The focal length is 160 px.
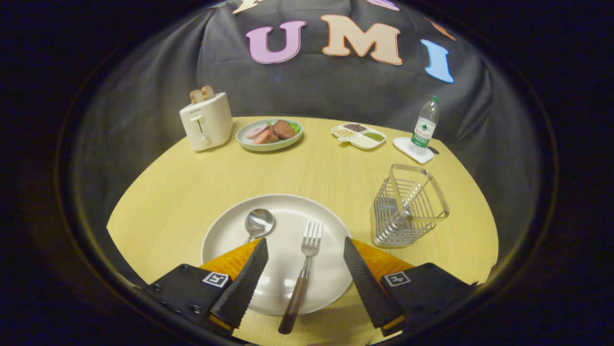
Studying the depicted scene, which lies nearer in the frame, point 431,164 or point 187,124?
point 187,124

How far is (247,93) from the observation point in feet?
2.16

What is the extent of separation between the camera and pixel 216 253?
18.1 cm

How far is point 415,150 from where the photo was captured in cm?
41.8

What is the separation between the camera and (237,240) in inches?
8.38

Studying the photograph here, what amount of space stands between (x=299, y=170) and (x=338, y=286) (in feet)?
0.94

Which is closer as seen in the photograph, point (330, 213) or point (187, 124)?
point (330, 213)

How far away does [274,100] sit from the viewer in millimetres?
674

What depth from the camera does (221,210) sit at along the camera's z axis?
0.27 meters

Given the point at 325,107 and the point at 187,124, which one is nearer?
the point at 187,124

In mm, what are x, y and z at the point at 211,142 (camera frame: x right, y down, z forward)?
(-319, -139, 427)

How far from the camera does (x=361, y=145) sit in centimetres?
43.7

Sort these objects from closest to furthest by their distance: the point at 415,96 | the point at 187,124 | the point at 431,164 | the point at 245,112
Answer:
the point at 187,124 < the point at 431,164 < the point at 415,96 < the point at 245,112

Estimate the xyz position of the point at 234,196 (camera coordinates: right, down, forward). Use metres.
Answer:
(-0.157, 0.042, 0.302)

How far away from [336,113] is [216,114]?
0.52 metres

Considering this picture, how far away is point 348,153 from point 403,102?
18.18 inches

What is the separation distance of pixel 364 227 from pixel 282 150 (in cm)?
31.6

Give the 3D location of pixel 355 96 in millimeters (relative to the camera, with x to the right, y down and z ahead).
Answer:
(204, -420, 591)

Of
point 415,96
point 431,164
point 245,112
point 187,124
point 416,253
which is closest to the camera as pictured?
point 416,253

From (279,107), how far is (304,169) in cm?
52.6

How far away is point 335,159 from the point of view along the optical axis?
1.314 ft

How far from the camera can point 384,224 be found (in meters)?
0.21

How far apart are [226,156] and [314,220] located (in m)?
0.34
